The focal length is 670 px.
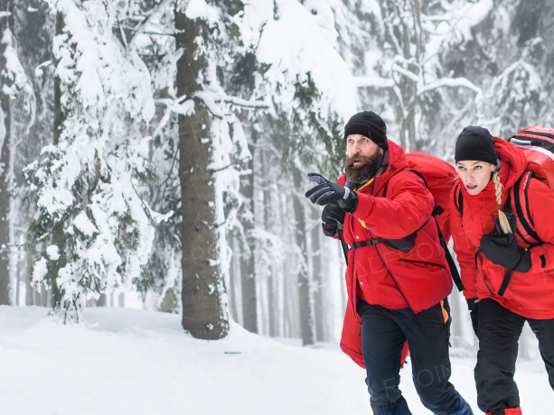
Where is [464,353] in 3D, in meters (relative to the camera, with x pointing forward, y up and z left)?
(15.06, -3.34, -4.29)

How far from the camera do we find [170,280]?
9638 mm

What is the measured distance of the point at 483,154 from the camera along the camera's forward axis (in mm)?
3299

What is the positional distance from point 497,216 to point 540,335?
0.68 metres

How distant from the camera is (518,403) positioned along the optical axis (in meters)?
3.45

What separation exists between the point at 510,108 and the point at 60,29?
849cm

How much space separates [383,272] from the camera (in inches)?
141

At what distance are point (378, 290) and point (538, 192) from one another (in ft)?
3.21

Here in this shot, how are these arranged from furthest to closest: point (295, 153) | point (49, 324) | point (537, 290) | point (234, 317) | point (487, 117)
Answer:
point (234, 317)
point (487, 117)
point (295, 153)
point (49, 324)
point (537, 290)

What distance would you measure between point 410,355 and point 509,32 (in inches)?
450

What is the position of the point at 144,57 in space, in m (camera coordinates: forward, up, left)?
(9.20, 2.02, 1.77)

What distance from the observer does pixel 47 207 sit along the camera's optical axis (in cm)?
742

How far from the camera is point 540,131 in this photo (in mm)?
3581

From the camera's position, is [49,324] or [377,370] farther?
[49,324]

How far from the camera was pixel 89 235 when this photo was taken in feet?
24.4

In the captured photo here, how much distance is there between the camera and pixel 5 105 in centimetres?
1489

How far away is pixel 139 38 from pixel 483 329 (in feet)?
22.8

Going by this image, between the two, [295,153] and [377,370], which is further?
[295,153]

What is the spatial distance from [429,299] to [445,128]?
13.8 metres

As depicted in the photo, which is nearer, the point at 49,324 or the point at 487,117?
the point at 49,324

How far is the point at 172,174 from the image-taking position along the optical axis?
960cm

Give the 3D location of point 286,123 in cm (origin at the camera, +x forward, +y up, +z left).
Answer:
(791, 99, -13)

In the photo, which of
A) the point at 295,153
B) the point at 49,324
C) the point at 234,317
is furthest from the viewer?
the point at 234,317
